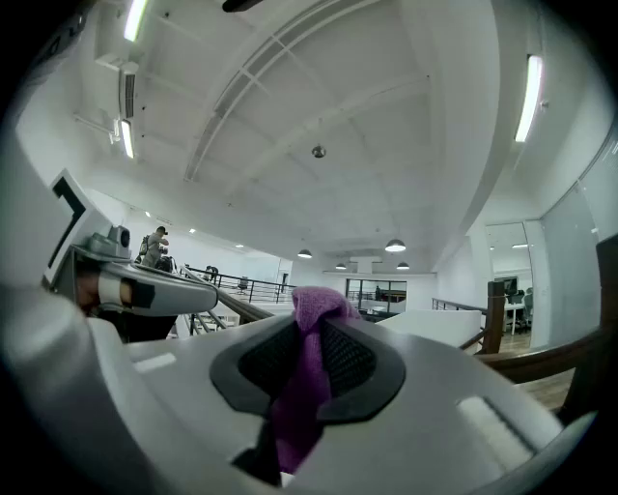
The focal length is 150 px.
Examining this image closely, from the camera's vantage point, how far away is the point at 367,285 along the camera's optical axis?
7577 millimetres

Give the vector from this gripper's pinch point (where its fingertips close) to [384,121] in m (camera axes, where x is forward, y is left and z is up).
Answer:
(1.621, -1.150, 1.982)

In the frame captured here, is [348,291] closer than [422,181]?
No

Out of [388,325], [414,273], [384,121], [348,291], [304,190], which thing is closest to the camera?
[388,325]

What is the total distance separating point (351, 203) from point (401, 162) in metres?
1.81

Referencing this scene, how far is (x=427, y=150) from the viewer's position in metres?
1.97

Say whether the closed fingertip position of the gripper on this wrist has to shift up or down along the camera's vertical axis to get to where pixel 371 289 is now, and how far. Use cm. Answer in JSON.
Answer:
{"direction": "down", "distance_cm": 243.4}

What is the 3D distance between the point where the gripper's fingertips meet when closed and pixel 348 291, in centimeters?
869.7

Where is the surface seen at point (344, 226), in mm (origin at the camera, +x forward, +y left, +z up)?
(5445, -1234, 665)

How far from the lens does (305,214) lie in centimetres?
500.5

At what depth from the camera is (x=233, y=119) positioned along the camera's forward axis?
184.9 cm

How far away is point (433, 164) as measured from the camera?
220.2 cm

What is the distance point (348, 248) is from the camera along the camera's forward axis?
7.30m

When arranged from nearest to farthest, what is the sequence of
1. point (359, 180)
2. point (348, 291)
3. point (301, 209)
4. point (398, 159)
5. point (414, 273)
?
point (398, 159) < point (359, 180) < point (301, 209) < point (414, 273) < point (348, 291)

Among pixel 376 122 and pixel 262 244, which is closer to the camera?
pixel 376 122

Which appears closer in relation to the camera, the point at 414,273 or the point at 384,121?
the point at 384,121

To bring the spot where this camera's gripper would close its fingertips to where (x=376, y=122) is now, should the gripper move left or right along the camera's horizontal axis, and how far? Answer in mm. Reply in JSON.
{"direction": "right", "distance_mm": 1021}

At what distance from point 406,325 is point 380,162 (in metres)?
2.87

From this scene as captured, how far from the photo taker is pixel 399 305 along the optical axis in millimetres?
6260

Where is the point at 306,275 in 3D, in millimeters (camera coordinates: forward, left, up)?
(7527, 287, -1637)

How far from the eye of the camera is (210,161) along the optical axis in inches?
109.08

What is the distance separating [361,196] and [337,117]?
7.305ft

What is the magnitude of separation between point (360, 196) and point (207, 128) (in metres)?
3.78

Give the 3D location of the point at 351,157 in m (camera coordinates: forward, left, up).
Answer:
(2.590, -0.798, 1.738)

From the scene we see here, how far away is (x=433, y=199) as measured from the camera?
3037 millimetres

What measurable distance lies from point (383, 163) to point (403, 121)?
38.40 inches

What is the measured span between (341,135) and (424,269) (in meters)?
6.30
